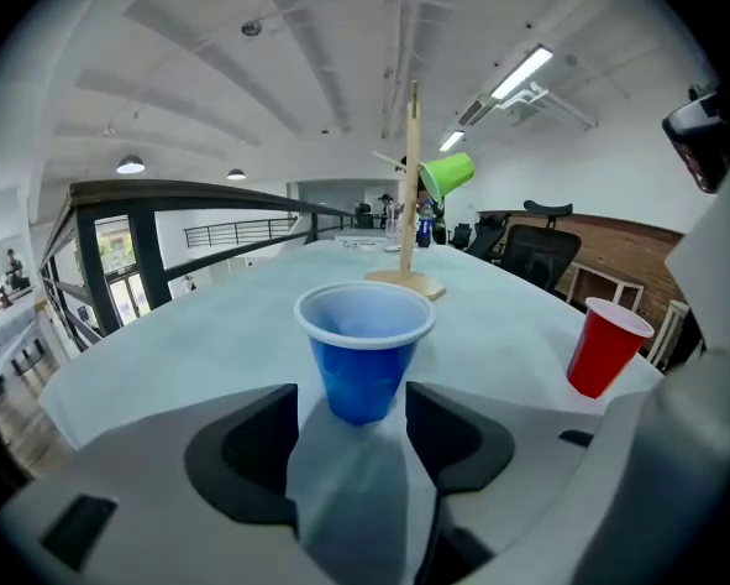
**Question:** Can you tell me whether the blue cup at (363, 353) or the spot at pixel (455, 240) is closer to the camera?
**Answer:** The blue cup at (363, 353)

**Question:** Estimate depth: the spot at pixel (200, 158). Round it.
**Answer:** Approximately 4.0 meters

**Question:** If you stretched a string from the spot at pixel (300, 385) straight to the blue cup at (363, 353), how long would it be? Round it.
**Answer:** Approximately 0.1 meters

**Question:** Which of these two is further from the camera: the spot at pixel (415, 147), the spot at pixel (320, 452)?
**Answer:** The spot at pixel (415, 147)

